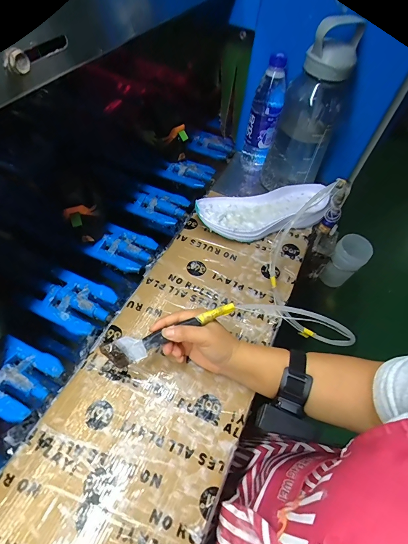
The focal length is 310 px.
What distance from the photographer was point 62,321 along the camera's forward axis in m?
0.50

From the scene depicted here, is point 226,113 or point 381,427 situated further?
point 226,113

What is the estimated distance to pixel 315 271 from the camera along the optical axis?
75.7 cm

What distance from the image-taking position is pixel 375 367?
0.38m

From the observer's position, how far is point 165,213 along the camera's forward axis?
0.68 metres

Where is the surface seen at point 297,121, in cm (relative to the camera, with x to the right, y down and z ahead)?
(17.2, -27.8, 56.4)

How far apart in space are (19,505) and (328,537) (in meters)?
0.32

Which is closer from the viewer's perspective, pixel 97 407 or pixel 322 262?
pixel 97 407

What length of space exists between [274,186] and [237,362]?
1.419 feet

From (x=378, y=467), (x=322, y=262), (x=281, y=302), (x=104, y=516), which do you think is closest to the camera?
(x=378, y=467)

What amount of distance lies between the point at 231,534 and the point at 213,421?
119 mm

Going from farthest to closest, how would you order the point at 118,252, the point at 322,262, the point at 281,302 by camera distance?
1. the point at 322,262
2. the point at 118,252
3. the point at 281,302

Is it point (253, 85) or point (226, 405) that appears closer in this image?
point (226, 405)

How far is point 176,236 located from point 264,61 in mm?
367

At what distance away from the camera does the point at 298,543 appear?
0.21 metres

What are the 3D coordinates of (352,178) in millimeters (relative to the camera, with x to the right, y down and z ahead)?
(383, -242, 789)

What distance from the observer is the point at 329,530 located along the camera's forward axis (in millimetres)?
197

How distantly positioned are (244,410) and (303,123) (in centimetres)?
50.5

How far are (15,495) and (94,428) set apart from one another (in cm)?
9.8

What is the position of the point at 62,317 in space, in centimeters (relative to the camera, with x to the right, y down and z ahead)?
(-23.5, 7.5, 50.7)

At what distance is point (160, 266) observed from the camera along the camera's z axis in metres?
0.53

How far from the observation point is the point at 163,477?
1.177 feet

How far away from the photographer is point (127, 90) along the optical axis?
0.97 meters
